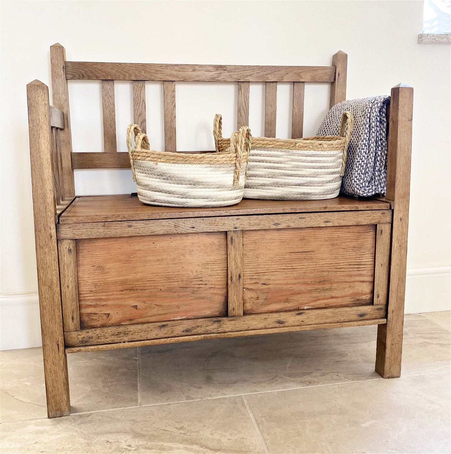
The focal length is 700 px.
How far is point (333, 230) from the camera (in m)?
1.970
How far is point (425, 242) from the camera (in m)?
2.586
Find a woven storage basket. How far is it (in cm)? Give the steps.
Location: (293, 164)
Edges: (217, 150), (345, 162)
Size in the image = sqrt((345 - 217)**2 + (162 - 150)**2) = 129 px
Physical size ~ 37.4 cm
Depth = focal length * physical size / size in the image = 700 * 37.4 / 129 = 202.9 cm
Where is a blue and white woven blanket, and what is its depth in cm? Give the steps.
Location: (363, 144)
Edges: (359, 99), (367, 195)
Size in the image = sqrt((367 - 359)**2 + (195 - 99)**2) = 96 px
Physical size ~ 28.2 cm
Depth = focal length * physical size / size in the image = 700 * 28.2 / 96 = 205.6 cm
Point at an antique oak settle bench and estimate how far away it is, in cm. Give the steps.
Location: (207, 248)
Edges: (35, 221), (406, 248)
Size in the image = sqrt((406 - 35)**2 + (248 - 221)**2) = 372 px
Physical size ~ 102.8 cm
Depth = focal length * physical size / size in the image = 700 * 102.8 / 372 = 193.4 cm
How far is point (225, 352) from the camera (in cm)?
223.8
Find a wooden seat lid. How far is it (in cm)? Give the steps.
Location: (243, 208)
Edges: (61, 214), (389, 203)
Size in the image = sqrt((389 - 61)**2 + (214 - 203)**2) = 328 px
Physical size ~ 90.5 cm
Depth = focal length * physical size / size in the image = 700 * 90.5 / 328 = 193.1 cm
